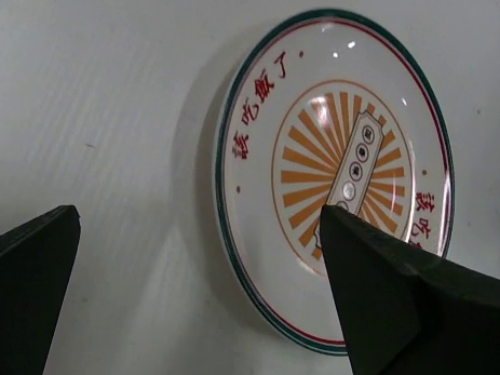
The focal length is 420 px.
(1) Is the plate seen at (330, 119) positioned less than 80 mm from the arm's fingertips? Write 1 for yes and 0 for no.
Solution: 0
